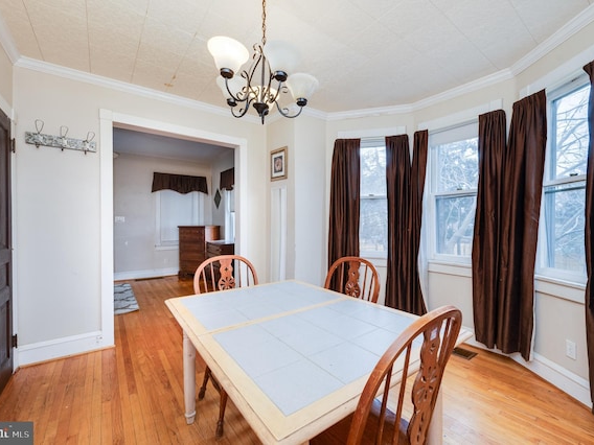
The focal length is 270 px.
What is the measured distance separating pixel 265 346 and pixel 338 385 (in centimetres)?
36

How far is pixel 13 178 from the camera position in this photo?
214 centimetres

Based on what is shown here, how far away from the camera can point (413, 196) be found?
2.94 meters

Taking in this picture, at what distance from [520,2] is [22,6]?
121 inches

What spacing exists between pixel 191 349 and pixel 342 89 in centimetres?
262

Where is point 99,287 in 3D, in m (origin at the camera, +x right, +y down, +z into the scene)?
(-1.84, 0.61, 2.50)

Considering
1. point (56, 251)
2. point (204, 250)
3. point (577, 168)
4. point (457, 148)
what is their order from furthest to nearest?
point (204, 250) → point (457, 148) → point (56, 251) → point (577, 168)

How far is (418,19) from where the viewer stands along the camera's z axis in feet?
5.85

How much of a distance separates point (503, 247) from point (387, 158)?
1438mm

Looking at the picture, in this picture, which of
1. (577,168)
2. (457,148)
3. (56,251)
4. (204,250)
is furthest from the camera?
(204,250)

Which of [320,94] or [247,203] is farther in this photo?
[247,203]

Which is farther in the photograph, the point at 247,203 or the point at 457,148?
the point at 247,203

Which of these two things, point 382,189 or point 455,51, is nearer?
point 455,51

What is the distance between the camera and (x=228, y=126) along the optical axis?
3.24 meters

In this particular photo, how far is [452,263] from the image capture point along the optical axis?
2752mm

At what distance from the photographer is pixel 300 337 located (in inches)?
45.4

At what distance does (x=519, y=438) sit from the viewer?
1.50 m

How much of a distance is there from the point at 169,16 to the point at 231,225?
13.5ft

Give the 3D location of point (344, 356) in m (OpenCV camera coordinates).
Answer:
(0.18, 0.50, 1.00)

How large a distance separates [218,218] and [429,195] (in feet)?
14.8

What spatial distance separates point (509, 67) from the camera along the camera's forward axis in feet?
7.63

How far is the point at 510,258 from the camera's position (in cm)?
221

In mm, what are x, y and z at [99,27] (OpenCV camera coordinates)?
(-1366, -1351, 1853)
